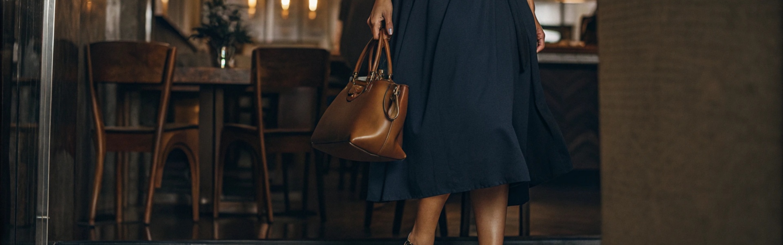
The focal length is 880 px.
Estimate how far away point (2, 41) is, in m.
2.693
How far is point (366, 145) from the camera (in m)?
2.656
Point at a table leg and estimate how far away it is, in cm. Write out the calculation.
Pixel: (206, 140)
Endpoints: (206, 209), (207, 85)
Apparent size = √((207 - 206)² + (209 - 85)²) = 124 px
Physical size ≈ 64.7 cm
Depth = focal length · physical size / apparent size = 880 · 64.7 / 124 = 459.2 cm
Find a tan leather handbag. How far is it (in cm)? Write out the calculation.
Pixel: (366, 114)
Endpoints: (348, 159), (388, 38)
Apparent size = √((388 - 348)² + (159 - 38)²) = 127 px
Physical size ≈ 39.1 cm
Depth = focal length · physical size / apparent size = 880 · 39.1 / 127 = 270.9 cm
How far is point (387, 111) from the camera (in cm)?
269.3
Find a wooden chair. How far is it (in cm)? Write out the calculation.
Pixel: (138, 139)
Endpoints: (123, 41), (148, 222)
Apparent size = √((148 - 123)² + (222 - 41)²) = 183 px
Physical size ≈ 84.9 cm
Depth = focal length · physical size / apparent size = 880 · 84.9 / 183 = 408.3 cm
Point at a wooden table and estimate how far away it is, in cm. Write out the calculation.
Pixel: (210, 113)
Endpoints: (205, 209), (211, 67)
Apparent size = √((211 - 205)² + (209 - 67)²) = 142 px
Physical size ≈ 72.4 cm
Depth = focal length · physical size / apparent size = 880 · 72.4 / 142 = 448.7 cm
